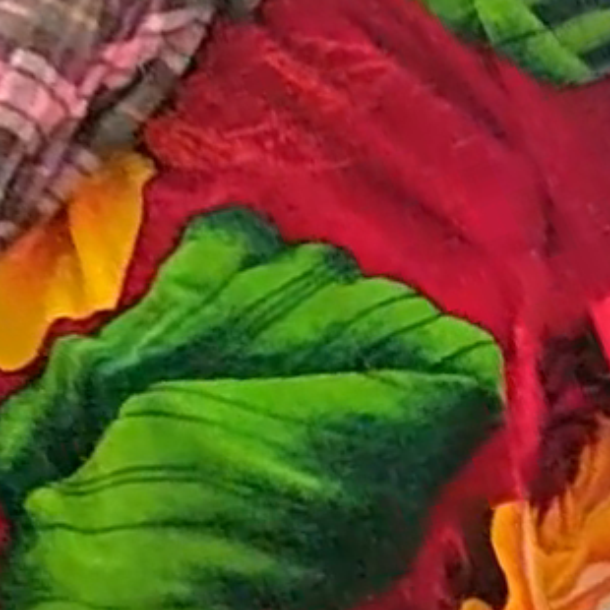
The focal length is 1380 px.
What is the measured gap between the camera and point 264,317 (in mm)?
611

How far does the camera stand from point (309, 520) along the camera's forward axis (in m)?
0.582

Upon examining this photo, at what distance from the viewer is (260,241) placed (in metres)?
0.629

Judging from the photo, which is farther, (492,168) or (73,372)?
(492,168)

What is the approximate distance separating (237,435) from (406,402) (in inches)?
2.91

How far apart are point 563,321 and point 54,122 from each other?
0.251 m

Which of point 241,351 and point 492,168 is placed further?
point 492,168

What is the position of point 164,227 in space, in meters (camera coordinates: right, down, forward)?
(-0.072, -0.040, 0.705)

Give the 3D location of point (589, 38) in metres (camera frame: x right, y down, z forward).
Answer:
(0.133, -0.125, 0.650)

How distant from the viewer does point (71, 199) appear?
645 mm

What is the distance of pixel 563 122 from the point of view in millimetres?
681

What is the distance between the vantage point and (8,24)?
61.9 centimetres

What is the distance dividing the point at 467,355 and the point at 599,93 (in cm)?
16.3

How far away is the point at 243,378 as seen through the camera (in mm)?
599

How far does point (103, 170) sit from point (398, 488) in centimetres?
21.0

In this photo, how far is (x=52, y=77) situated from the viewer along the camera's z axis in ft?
2.009

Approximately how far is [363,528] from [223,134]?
21.6 cm

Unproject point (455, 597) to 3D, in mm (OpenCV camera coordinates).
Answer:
(64, 125, 586)

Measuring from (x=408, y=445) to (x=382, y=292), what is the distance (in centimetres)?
7.1

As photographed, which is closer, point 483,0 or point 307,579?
point 307,579

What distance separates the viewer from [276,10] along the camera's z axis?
659 millimetres
